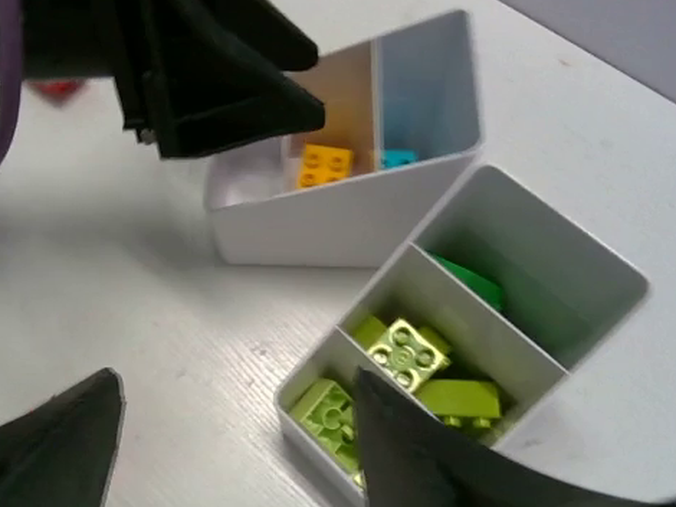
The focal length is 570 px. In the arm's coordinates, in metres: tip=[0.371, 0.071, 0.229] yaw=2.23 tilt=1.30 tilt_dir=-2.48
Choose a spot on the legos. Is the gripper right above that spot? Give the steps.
Legos: pixel (404, 349)
Going straight down, the gripper lands at: (259, 487)
Offset right in the picture: about 0.077 m
Offset up in the picture: about 0.058 m
Picture right, in the arm's axes = (cos(yaw), sin(yaw)) = (cos(2.23), sin(2.23)) = (-0.612, 0.790)
Picture up, in the arm's axes = (-sin(yaw), cos(yaw)) = (-0.790, -0.612)
Move = offset right * picture right + offset up * picture up = 0.077 * (-0.612, 0.790) + 0.058 * (-0.790, -0.612) = (-0.093, 0.025) m
Goal = tip + move = (0.371, 0.071) + (-0.093, 0.025) = (0.278, 0.096) m
Distance to move = sqrt((-0.093)^2 + 0.025^2) = 0.096 m
Lined up (within 0.02 m)? 0.096 >= 0.02, so no
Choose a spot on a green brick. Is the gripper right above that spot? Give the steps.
Green brick: pixel (471, 278)
Going straight down, the gripper lands at: (259, 487)
Offset right in the picture: about 0.112 m
Offset up in the picture: about 0.092 m
Picture right, in the arm's axes = (cos(yaw), sin(yaw)) = (cos(2.23), sin(2.23)) = (-0.612, 0.790)
Picture up, in the arm's axes = (-sin(yaw), cos(yaw)) = (-0.790, -0.612)
Move = offset right * picture right + offset up * picture up = 0.112 * (-0.612, 0.790) + 0.092 * (-0.790, -0.612) = (-0.141, 0.032) m
Goal = tip + move = (0.371, 0.071) + (-0.141, 0.032) = (0.230, 0.103) m
Distance to move = sqrt((-0.141)^2 + 0.032^2) = 0.145 m
Lined up (within 0.02 m)? 0.145 >= 0.02, so no
